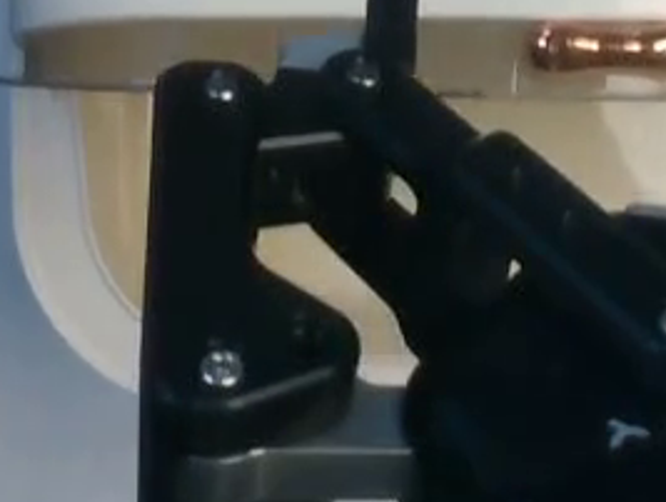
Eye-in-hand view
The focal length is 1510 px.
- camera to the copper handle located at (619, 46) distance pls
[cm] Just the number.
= 36.4
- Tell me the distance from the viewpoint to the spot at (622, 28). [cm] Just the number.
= 36.5
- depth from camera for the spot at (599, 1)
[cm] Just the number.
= 36.6
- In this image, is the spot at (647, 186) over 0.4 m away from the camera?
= Yes.
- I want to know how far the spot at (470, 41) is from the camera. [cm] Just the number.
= 37.0
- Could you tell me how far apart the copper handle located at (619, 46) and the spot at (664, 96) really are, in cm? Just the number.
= 1.7
